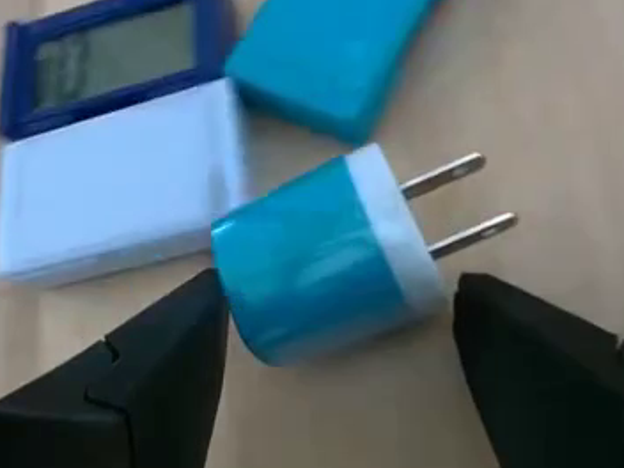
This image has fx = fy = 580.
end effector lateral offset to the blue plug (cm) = left 0.4
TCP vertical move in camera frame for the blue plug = up
